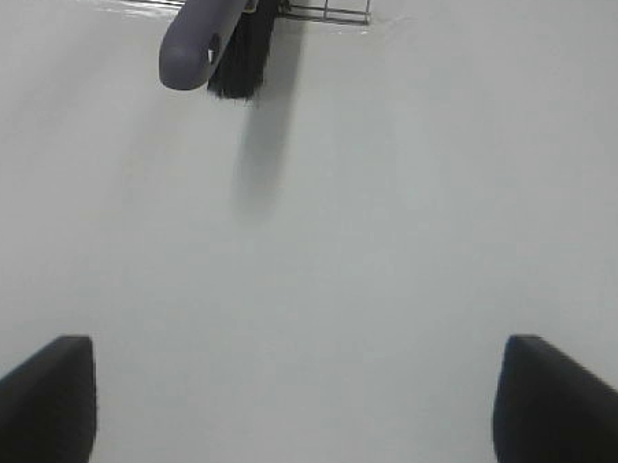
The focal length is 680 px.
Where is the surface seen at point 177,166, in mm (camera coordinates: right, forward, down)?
(-91, 470, -45)

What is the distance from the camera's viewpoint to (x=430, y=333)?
1.317 ft

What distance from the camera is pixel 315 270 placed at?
1.390ft

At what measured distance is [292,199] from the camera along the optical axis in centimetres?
45.9

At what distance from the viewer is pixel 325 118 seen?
51.3 centimetres

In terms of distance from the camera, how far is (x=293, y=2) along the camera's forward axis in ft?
1.992

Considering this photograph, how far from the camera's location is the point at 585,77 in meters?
0.568

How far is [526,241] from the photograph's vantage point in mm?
452

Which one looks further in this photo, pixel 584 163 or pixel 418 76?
pixel 418 76

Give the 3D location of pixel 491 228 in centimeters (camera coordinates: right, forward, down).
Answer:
(12.1, 45.7, -0.2)

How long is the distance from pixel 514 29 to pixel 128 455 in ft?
1.558

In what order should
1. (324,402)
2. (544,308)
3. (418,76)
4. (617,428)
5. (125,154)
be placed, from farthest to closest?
(418,76) > (125,154) > (544,308) > (324,402) > (617,428)

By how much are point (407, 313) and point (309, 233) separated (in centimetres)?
8.2

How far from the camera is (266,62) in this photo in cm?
55.2

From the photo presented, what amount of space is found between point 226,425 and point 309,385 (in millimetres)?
49

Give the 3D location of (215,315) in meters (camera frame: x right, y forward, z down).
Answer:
(-0.054, 0.398, 0.049)

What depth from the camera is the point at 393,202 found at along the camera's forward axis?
0.465m

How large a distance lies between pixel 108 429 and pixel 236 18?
240 millimetres

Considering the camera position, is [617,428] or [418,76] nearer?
[617,428]

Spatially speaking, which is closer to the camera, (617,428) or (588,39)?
(617,428)

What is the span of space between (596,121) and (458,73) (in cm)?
11.2

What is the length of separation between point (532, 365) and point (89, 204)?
0.381 meters

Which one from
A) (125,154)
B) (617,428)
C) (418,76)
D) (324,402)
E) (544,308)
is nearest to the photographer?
(617,428)
